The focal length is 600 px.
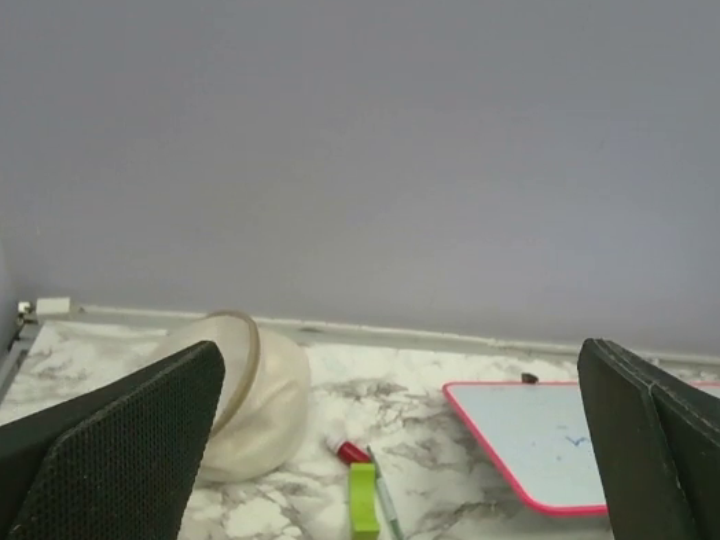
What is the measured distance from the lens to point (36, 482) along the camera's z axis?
0.269ft

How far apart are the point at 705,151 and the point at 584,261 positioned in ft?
0.657

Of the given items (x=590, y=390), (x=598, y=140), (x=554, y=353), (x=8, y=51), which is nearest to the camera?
(x=590, y=390)

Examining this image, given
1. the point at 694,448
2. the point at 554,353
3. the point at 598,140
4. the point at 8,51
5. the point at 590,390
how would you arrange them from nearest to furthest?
the point at 694,448
the point at 590,390
the point at 8,51
the point at 598,140
the point at 554,353

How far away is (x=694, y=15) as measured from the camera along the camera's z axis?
57.1 cm

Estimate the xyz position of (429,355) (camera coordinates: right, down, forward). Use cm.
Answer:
(9.6, 11.6, 80.4)

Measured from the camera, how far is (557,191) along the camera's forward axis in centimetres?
70.2

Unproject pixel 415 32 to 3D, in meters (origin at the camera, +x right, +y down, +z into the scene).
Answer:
(0.056, -0.232, 0.580)

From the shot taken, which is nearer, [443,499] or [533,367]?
[443,499]

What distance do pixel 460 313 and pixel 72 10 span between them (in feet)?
1.828

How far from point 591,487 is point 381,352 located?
356 mm

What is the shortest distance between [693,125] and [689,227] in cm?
15.3

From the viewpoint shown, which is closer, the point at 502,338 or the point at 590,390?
the point at 590,390

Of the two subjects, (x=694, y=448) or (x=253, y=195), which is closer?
(x=694, y=448)

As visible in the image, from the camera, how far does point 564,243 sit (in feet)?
2.465

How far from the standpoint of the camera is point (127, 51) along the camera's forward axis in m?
0.591

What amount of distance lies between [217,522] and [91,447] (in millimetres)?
538

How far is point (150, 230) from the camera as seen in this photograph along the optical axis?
0.720m

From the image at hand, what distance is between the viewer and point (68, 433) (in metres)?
0.091

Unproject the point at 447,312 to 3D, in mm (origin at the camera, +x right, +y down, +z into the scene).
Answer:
(123, 59, 818)

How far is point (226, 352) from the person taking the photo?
0.616m

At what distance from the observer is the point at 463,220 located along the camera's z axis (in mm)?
723

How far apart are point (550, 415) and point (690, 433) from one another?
23.28 inches
